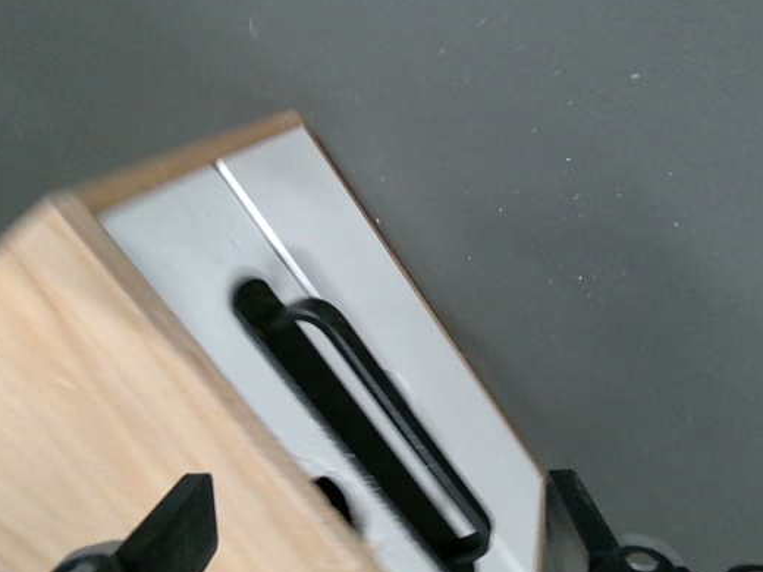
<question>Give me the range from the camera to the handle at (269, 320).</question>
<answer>0.257 m.</answer>
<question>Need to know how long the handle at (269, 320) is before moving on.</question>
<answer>Looks like 0.181 m.</answer>
